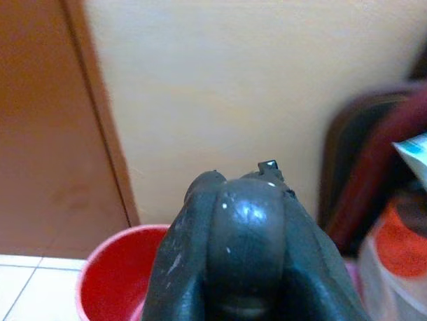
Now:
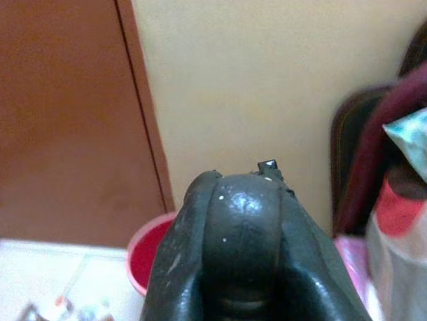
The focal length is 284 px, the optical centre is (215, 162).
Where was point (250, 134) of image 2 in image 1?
[228, 137]
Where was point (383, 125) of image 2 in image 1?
[395, 143]
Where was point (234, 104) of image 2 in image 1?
[210, 102]
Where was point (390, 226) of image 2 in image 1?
[395, 262]
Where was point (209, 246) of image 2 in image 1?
on the gripper
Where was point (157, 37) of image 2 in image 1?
[112, 9]
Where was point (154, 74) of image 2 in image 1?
[109, 58]
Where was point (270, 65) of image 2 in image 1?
[257, 56]
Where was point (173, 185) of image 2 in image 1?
[135, 191]
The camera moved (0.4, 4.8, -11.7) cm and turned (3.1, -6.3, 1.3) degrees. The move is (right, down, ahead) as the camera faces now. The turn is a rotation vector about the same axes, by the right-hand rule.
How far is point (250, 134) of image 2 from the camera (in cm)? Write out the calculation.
In image 1: (228, 137)
Lens distortion: small
Without the rotation = (228, 137) rotated by (-3.1, 6.3, -1.3) degrees = (259, 152)
Shift in y = 152 - 134 = 18 px
Pixels from centre = 152 - 162 = -10 px
Depth = (focal length * move down - pixels from centre * move ahead) / shift = (284 * 4.8 - (-10) * (-11.7)) / 18 = (1363.2 - 117) / 18 = 1246.2 / 18 = 69.2 cm
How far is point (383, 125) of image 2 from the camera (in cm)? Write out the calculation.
In image 1: (395, 143)
Lens distortion: small
Without the rotation = (395, 143) rotated by (-3.1, 6.3, -1.3) degrees = (441, 153)
Shift in x = 441 - 383 = 58 px
Pixels from centre = 441 - 215 = 226 px
Depth = (focal length * move right - pixels from centre * move ahead) / shift = (284 * 0.4 - 226 * (-11.7)) / 58 = (113.6 - (-2644.2)) / 58 = 2757.8 / 58 = 47.5 cm
